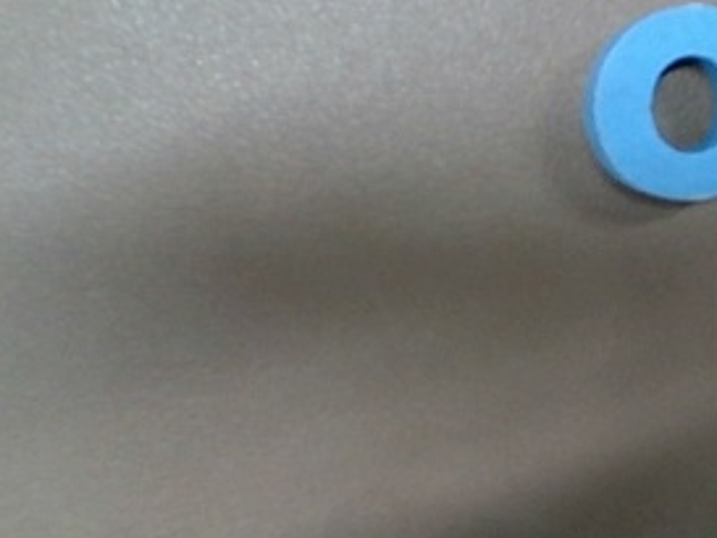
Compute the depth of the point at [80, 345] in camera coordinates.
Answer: 0.138m
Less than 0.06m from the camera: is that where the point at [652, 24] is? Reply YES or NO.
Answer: NO
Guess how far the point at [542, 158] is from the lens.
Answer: 0.133m
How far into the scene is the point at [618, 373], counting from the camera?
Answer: 0.137m
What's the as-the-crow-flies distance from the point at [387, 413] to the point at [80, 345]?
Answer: 0.042m
